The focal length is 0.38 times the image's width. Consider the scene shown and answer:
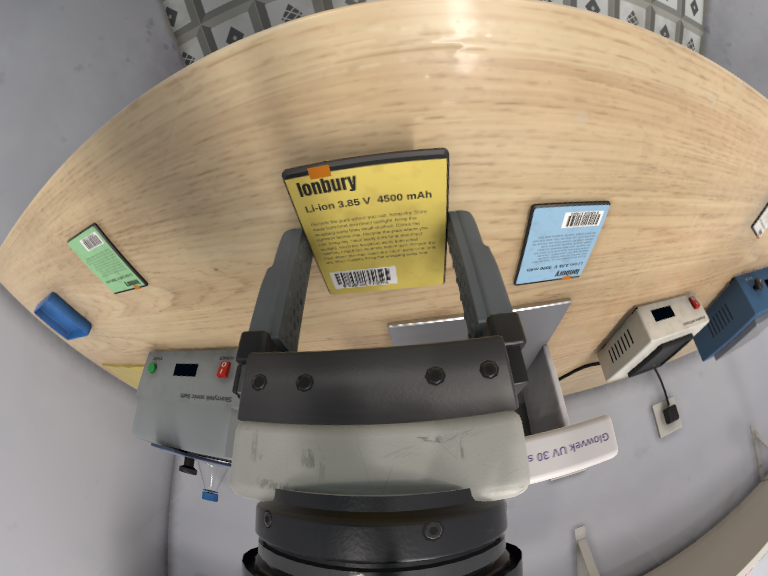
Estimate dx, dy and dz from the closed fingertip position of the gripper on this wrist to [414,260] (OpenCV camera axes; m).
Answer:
(0.018, 0.012, 0.009)

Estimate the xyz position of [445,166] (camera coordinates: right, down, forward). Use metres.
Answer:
(0.022, -0.044, 0.098)

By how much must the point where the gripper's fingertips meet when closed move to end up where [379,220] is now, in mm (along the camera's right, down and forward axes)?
(1, -3, -10)

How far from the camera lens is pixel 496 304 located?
87mm

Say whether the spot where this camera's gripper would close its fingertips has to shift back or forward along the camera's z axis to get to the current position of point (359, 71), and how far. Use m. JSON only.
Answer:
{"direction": "back", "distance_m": 0.028}

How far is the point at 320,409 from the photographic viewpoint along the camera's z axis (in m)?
0.063

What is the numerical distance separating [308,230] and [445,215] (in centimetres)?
5.8

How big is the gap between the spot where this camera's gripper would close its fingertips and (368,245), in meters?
0.007

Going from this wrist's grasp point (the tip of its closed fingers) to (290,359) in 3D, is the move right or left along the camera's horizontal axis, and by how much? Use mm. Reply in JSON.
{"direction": "left", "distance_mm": 21}

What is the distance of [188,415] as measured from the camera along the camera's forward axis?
0.237 metres

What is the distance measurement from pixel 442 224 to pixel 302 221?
5.8 cm

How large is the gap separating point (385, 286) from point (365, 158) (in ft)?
0.234

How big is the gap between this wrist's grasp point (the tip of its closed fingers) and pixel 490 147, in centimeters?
7.3

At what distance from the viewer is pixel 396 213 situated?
0.378 ft

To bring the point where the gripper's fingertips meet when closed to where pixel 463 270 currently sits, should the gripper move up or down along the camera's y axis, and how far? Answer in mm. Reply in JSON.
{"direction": "down", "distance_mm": 18}

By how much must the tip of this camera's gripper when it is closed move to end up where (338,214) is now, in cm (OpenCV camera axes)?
(-1.5, -0.5, -1.3)

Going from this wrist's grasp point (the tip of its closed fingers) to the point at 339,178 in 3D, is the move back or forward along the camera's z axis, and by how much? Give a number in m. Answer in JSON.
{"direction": "back", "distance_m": 0.026}

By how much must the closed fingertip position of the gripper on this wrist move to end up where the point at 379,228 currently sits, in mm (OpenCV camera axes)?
(1, 0, -7)

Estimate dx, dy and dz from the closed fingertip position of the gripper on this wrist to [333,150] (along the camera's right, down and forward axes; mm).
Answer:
(-21, -42, 2)

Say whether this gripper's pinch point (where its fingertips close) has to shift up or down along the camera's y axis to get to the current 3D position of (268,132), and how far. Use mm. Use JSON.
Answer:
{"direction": "up", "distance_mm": 49}
